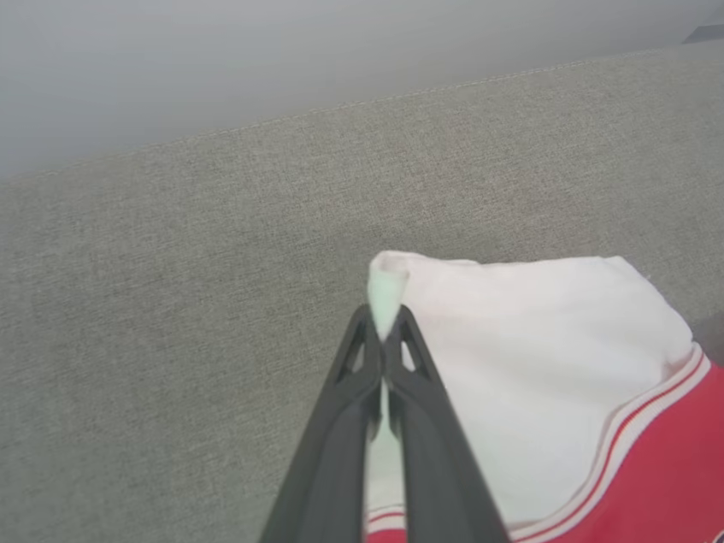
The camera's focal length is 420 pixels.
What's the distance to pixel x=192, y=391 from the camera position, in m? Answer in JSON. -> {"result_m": 0.206}
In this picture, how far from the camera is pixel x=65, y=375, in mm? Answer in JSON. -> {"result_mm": 205}
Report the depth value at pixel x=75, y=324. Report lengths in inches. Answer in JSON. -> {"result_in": 8.4}
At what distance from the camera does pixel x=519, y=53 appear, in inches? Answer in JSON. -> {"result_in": 16.6}
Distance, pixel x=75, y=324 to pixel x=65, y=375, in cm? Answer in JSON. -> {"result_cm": 2.4}
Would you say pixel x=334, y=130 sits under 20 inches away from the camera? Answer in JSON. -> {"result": true}
